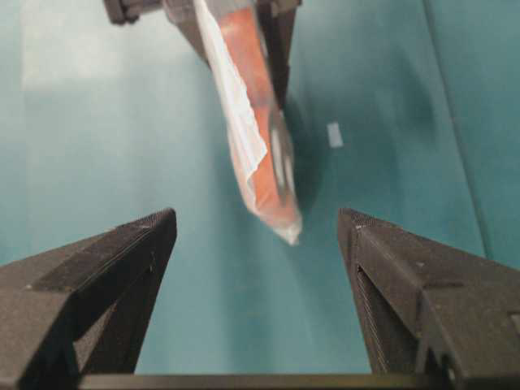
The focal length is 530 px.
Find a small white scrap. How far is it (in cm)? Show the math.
Location: (333, 127)
Edge pixels: (331, 123), (337, 147)
Span in the image = √((337 − 331)² + (147 − 123)²) = 25 px
Actual span ≈ 2.0 cm
Depth = focal length × actual span ÷ span in the image = 530 × 2.0 ÷ 25 = 42.4 cm
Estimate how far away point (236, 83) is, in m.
0.21
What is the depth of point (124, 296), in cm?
12.7
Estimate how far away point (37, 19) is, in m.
0.46
